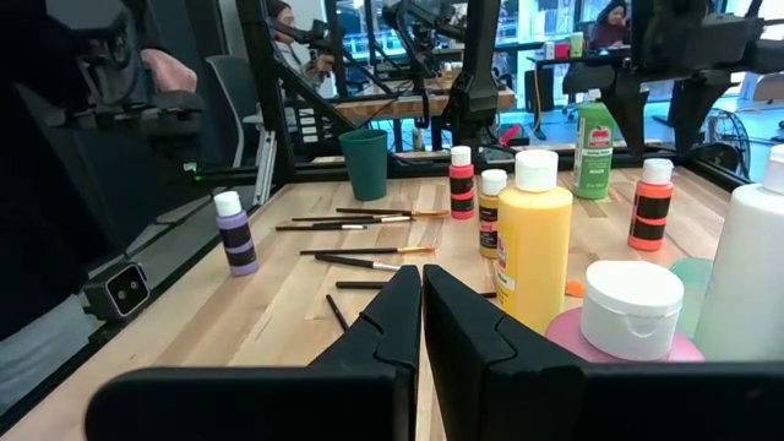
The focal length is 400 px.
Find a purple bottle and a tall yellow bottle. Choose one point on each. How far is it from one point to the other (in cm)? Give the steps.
Purple bottle: pixel (233, 218), depth ~ 45.7 cm
Tall yellow bottle: pixel (534, 202), depth ~ 25.9 cm
Gap in the image plane ~ 27.4 cm
Depth gap = 45.7 - 25.9 = 19.8 cm
Total distance = sqrt(gap in the image plane**2 + depth gap**2) = sqrt(27.4**2 + 19.8**2) = 33.8 cm
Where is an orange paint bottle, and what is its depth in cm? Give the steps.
Location: (654, 185)
Edge pixels: (644, 251), (659, 160)
Size in pixels = sqrt((659 - 644)**2 + (251 - 160)**2) = 92 px
Real size ~ 10.3 cm
Depth = focal length * real size / size in pixels = 400 * 10.3 / 92 = 44.8 cm
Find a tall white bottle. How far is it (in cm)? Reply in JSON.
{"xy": [739, 335], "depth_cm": 25.1}
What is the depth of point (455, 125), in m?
0.718
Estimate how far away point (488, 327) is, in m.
0.070
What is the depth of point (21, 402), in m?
0.325
